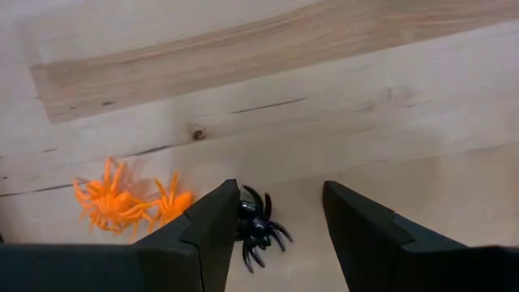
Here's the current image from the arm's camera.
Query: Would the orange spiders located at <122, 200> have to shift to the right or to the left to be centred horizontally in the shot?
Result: right
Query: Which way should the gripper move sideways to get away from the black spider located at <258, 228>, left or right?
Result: right
